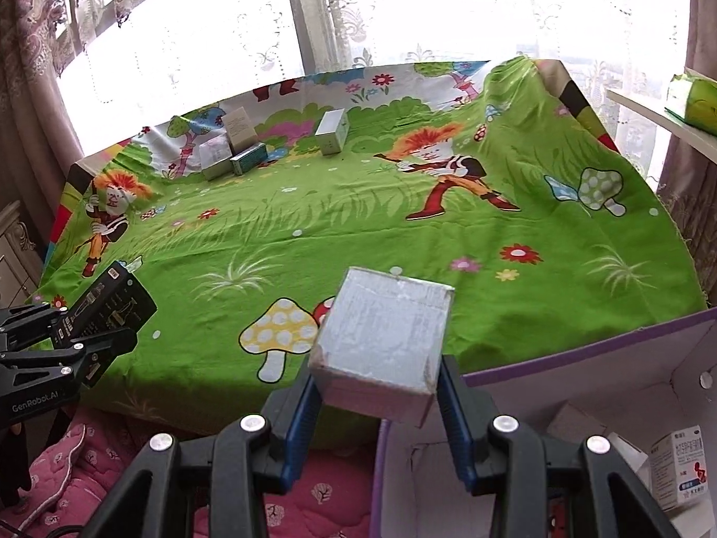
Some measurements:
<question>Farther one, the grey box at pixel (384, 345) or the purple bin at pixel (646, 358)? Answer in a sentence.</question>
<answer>It's the purple bin.</answer>
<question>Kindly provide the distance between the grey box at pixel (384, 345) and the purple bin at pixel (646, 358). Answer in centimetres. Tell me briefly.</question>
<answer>About 23.2 cm, straight-line.</answer>
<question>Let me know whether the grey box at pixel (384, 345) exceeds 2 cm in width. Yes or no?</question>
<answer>yes</answer>
